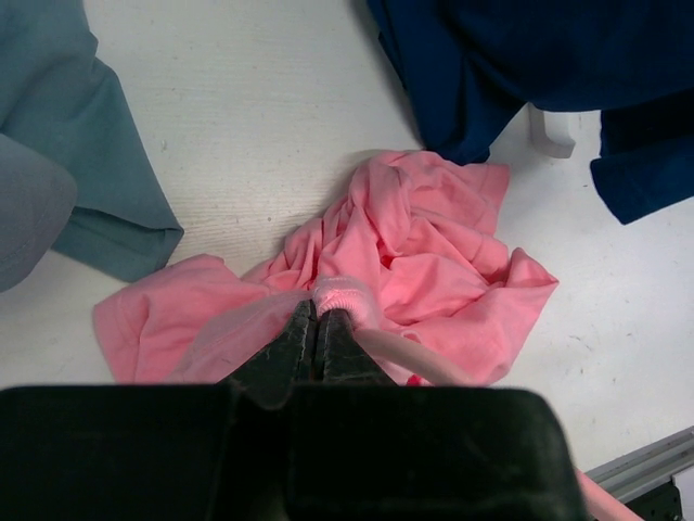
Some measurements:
[INFO] point (x=539, y=299) distance from viewpoint (inches): 13.8
[INFO] deeper object, point (x=514, y=496) vs point (x=650, y=341): point (x=650, y=341)
[INFO] which farther point (x=78, y=122) vs point (x=295, y=71): point (x=295, y=71)
[INFO] point (x=24, y=418) z-depth (inches): 1.3
[INFO] direct distance point (x=650, y=341)–point (x=295, y=71) (inches): 19.2
[INFO] spatial distance point (x=24, y=418) to point (x=514, y=496) (inches): 1.5
[INFO] point (x=590, y=86) z-depth (inches): 11.1
[INFO] straight-line distance point (x=590, y=86) to point (x=78, y=122) (inches): 13.1
